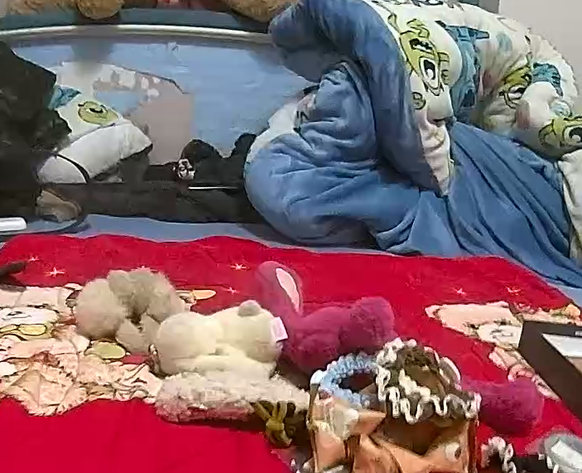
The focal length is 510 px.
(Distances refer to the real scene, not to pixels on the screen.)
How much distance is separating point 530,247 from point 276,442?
0.870 metres

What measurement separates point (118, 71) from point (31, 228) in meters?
0.618

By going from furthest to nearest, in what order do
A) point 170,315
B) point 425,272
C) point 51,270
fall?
1. point 425,272
2. point 51,270
3. point 170,315

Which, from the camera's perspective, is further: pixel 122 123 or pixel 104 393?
pixel 122 123

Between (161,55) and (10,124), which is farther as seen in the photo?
(161,55)

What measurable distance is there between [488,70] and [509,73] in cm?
7.7

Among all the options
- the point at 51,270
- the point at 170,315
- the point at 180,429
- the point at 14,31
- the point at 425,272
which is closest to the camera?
the point at 180,429

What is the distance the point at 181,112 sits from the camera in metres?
1.350

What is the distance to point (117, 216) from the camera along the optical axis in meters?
1.014

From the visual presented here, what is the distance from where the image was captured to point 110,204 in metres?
1.014

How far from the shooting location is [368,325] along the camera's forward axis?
36.5 centimetres

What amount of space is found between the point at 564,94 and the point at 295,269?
0.949m

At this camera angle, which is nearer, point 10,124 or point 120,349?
point 120,349

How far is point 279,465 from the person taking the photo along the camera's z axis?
0.954 ft

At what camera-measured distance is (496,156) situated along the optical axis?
1.062 meters

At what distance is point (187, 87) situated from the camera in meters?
1.338

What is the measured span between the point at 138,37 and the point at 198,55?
0.172 metres

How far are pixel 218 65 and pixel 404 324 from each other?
997mm

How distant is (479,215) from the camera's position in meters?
1.004

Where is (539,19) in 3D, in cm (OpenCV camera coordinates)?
(78.0, -73.7, 138.3)

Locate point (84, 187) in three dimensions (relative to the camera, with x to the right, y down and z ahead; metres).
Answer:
(-0.443, -0.122, 1.040)

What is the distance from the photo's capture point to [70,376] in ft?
1.171

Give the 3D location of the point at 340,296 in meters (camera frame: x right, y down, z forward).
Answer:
(0.064, 0.076, 0.649)
